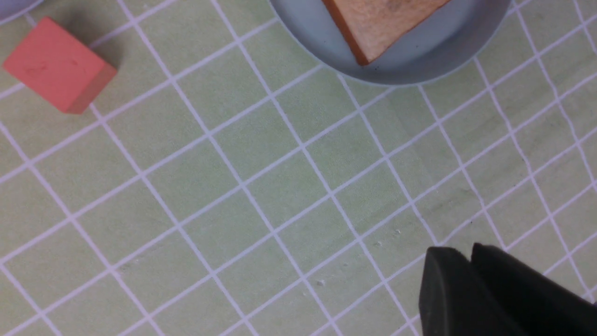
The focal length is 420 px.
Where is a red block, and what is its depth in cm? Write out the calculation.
Location: (56, 65)
Edges: (39, 95), (80, 41)
Size in the image = √((80 - 39)² + (95 - 41)²) = 68 px
True size ≈ 3.5 cm
Distance from the camera = focal length × true size / size in the image = 420 × 3.5 / 68 = 21.6 cm
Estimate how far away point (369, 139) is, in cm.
29.8
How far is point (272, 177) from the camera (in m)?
0.28
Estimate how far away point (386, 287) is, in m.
0.31
